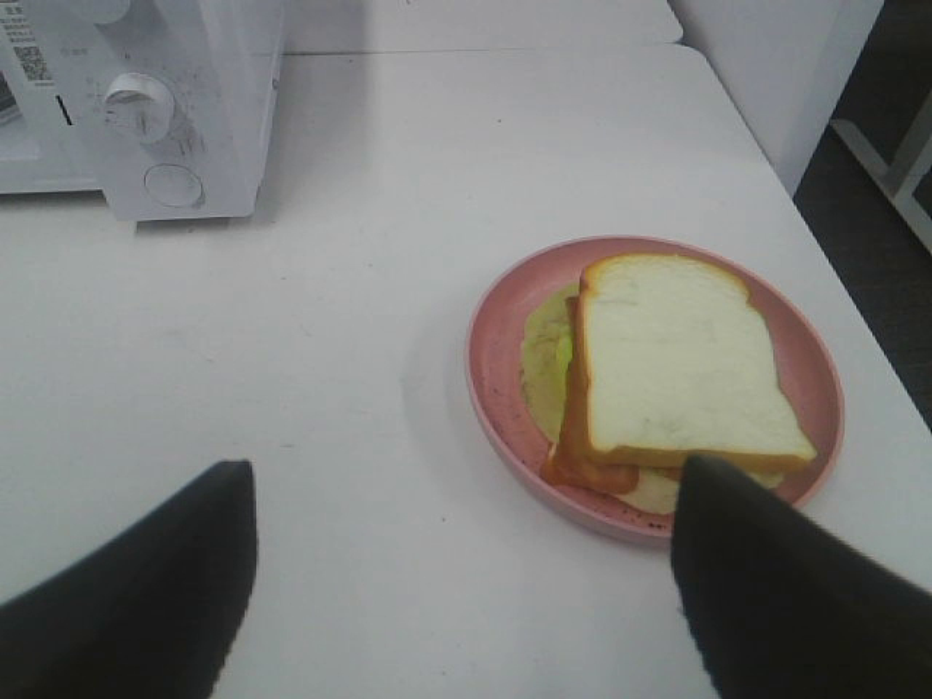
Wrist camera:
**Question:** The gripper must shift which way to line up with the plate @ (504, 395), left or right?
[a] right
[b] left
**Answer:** a

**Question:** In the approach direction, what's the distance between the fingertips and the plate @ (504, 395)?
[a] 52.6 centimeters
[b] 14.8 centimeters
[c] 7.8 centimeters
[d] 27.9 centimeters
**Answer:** d

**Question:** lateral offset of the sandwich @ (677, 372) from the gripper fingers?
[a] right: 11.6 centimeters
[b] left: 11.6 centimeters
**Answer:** a

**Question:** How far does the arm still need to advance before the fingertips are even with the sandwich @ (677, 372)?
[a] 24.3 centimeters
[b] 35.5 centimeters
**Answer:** a

